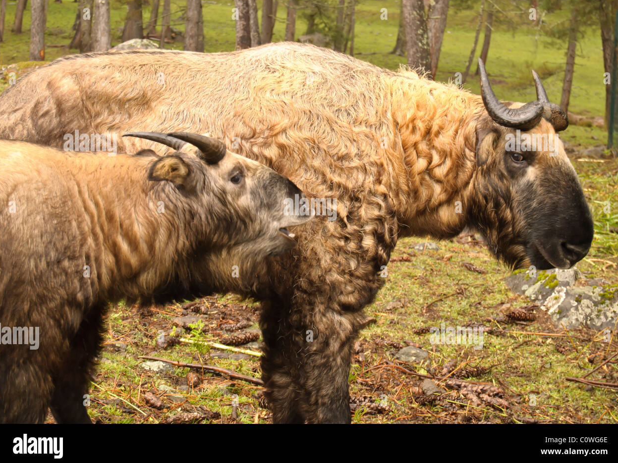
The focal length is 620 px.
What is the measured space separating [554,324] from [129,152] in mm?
4334

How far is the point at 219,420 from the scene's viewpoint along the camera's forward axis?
434 cm

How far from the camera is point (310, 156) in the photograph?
370 cm

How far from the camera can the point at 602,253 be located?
7.81 meters

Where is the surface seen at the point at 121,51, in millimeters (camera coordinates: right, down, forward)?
(-1235, -1183, 4091)

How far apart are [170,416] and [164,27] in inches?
938

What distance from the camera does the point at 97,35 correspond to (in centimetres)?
1561

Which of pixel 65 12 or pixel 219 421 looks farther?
pixel 65 12

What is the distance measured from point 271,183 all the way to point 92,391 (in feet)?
7.39

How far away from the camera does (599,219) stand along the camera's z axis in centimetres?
863

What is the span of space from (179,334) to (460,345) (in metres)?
2.53

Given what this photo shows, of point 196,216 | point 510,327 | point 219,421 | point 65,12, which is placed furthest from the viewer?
point 65,12

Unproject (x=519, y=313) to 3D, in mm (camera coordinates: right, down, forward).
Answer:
(2048, 797, 6059)

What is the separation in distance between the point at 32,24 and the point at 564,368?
21120mm

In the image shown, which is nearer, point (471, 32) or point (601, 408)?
point (601, 408)

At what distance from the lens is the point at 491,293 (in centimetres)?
674

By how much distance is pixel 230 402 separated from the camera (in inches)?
180

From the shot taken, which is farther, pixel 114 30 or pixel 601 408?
pixel 114 30

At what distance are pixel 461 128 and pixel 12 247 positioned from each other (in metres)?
2.77

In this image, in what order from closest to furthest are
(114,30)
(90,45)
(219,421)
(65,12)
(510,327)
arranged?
(219,421)
(510,327)
(90,45)
(114,30)
(65,12)

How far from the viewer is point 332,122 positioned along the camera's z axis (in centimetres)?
375

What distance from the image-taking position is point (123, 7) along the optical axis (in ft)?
106

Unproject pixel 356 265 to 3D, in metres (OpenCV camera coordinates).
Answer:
(0.28, 0.20, 3.66)
